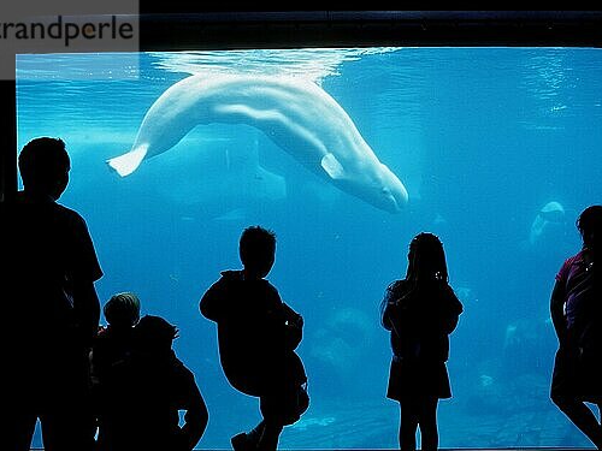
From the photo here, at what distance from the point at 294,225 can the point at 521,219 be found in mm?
24030

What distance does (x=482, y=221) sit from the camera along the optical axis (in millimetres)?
67829

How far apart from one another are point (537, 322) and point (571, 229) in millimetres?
29199

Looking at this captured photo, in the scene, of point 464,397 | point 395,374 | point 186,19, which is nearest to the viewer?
point 395,374

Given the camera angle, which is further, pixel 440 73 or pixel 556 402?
pixel 440 73

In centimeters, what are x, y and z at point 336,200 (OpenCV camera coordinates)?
(315, -224, 5866)

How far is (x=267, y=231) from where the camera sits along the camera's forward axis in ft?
11.3

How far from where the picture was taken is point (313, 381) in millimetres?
41615

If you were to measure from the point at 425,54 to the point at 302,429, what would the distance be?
18.6 meters

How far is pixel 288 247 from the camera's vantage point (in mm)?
62737

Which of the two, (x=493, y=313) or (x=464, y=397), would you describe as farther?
(x=493, y=313)

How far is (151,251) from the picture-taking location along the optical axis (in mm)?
68185

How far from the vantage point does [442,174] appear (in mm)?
56984

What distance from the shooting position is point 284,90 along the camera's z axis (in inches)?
428

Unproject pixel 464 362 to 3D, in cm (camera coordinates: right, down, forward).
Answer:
(1293, 1088, 5210)

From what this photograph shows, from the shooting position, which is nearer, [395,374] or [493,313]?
[395,374]

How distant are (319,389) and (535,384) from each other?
16198 mm

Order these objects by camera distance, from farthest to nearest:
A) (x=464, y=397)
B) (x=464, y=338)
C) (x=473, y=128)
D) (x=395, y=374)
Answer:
(x=464, y=338) > (x=473, y=128) > (x=464, y=397) > (x=395, y=374)

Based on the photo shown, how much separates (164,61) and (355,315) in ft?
46.9

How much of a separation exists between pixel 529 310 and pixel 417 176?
17.7m

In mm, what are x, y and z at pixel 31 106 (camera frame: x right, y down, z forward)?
(-8940, -3962, 22267)

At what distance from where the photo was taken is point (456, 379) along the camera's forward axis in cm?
5009

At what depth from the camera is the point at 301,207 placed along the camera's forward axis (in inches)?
2417
